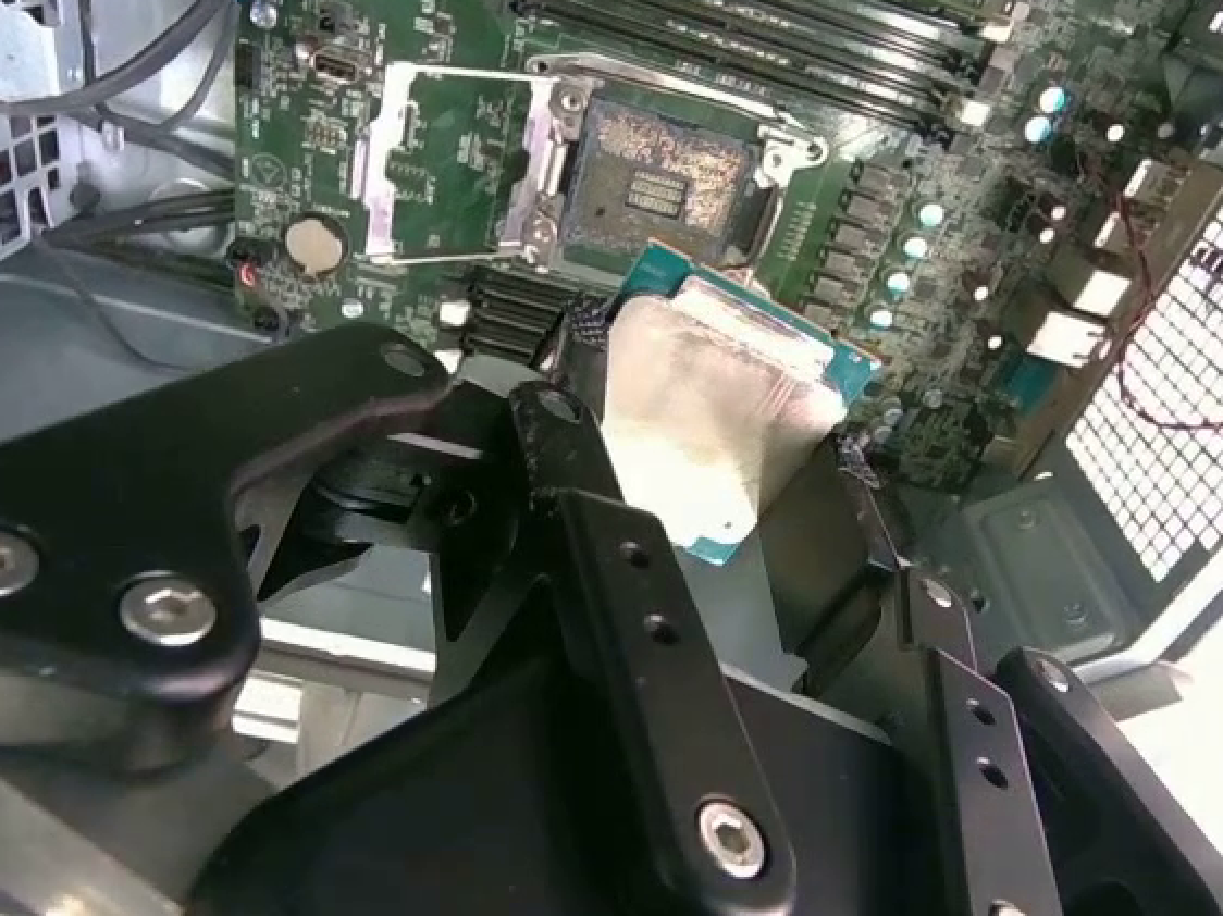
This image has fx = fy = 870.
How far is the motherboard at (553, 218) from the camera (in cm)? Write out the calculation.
True size ≈ 30.1 cm
Opposite edges: (240, 218), (1108, 218)
Size in the image = 1108 − 240 = 868 px
Depth = focal length × true size ÷ size in the image = 870 × 30.1 ÷ 868 = 30.2 cm
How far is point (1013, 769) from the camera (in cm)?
8.6
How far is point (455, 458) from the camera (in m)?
0.104
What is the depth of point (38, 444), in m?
0.067
